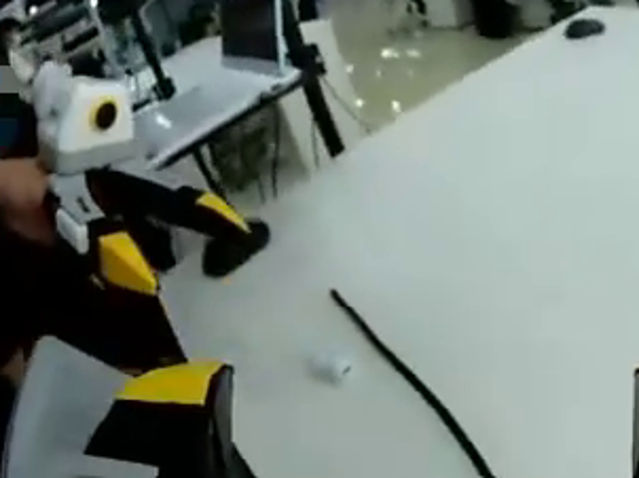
Operator: What distance is the point at (312, 460) from the camera at in millimeters?
Robot: 313 millimeters
Operator: What distance is the point at (606, 123) from the camera at in millimeters?
Robot: 491 millimeters
Operator: What distance is the point at (263, 394) from the camera at in millimeters?
Robot: 382 millimeters
Operator: What distance is the point at (134, 402) from the camera at in millimeters?
Robot: 85 millimeters
Operator: What distance is the point at (56, 127) from the camera at in millimeters?
Robot: 284 millimeters
Operator: What distance is the point at (549, 96) from the camera at in millimeters?
Robot: 607 millimeters
Operator: Where along the depth axis is the point at (174, 273), counting from the camera in millimeters?
Robot: 601 millimeters
Operator: How far is the point at (134, 402) located from the point at (263, 394) in millimeters?
Robot: 314 millimeters
